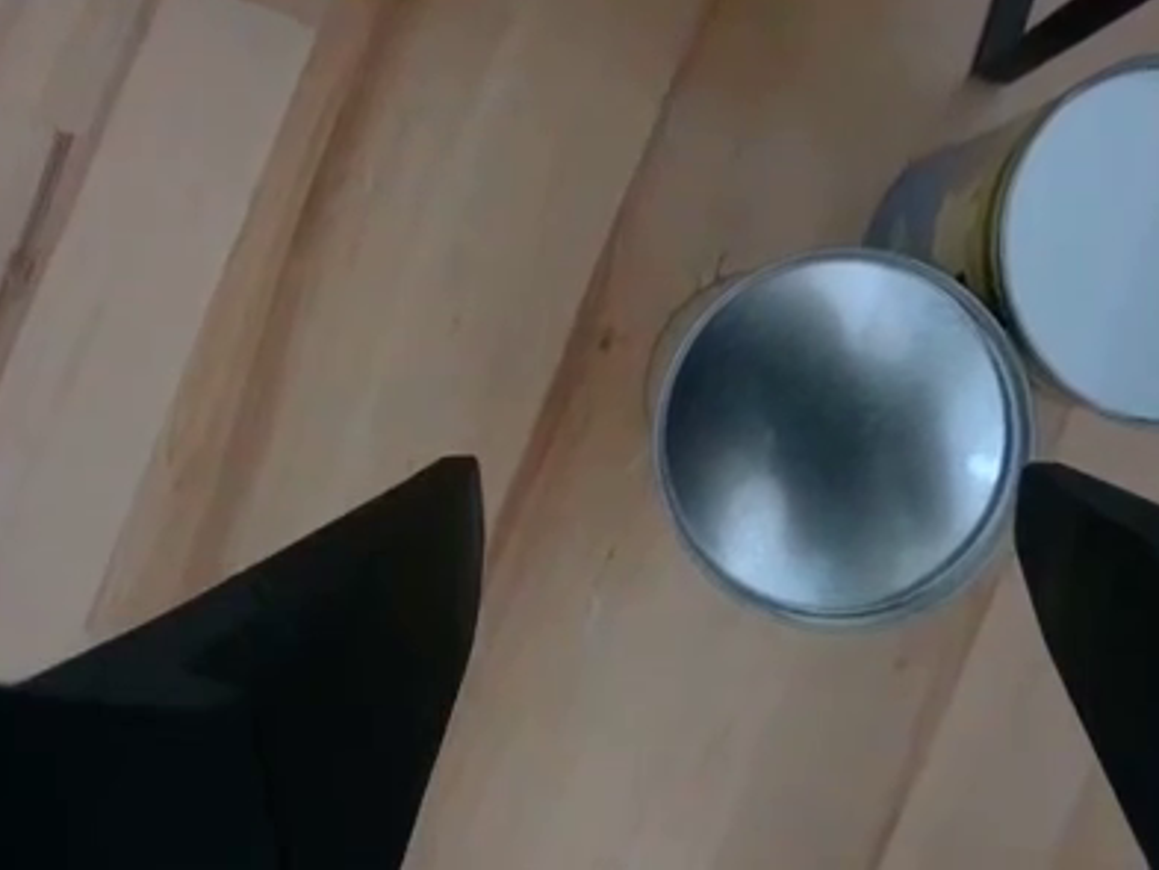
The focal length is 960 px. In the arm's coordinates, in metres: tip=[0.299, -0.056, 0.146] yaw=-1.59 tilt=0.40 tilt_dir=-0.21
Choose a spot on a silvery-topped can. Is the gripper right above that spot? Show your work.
Silvery-topped can: at (841, 432)
Where the gripper would land: (714, 468)
Gap right in the picture ≈ 0.023 m
Gap up in the picture ≈ 0.006 m
Picture right, in the arm's axes = (cos(yaw), sin(yaw)) = (cos(-1.59), sin(-1.59)) = (-0.019, -1.000)
Picture up, in the arm's axes = (-sin(yaw), cos(yaw)) = (1.000, -0.019)
Move = gap right × picture right + gap up × picture up = 0.023 × (-0.019, -1.000) + 0.006 × (1.000, -0.019) = (0.006, -0.023) m
New position = tip + move = (0.299, -0.056) + (0.006, -0.023) = (0.305, -0.079) m
Length of the move = √(0.006² + (-0.023)²) = 0.024 m
Lined up (within 0.02 m)? 0.024 ≥ 0.02, so no
